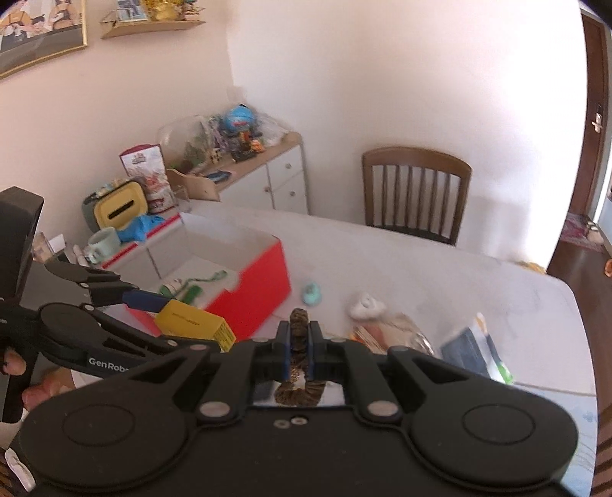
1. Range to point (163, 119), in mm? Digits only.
951
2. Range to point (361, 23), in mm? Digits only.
815
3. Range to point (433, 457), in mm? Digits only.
38
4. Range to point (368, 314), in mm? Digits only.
407
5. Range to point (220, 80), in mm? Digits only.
1143
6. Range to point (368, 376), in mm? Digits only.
72
